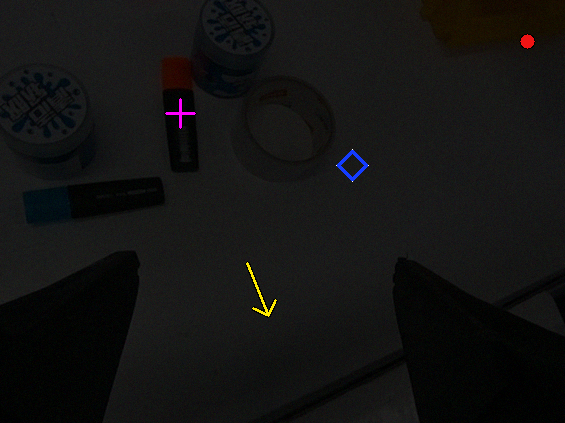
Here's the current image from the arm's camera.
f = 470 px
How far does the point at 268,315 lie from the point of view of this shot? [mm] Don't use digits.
four hundred one millimetres

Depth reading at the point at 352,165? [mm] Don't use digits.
four hundred sixty-four millimetres

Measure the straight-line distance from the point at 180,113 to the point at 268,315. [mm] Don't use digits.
one hundred ninety millimetres

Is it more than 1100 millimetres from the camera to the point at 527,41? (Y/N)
N

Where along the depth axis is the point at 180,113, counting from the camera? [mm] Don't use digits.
four hundred eight millimetres

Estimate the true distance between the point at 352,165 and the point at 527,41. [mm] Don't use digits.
three hundred twenty millimetres

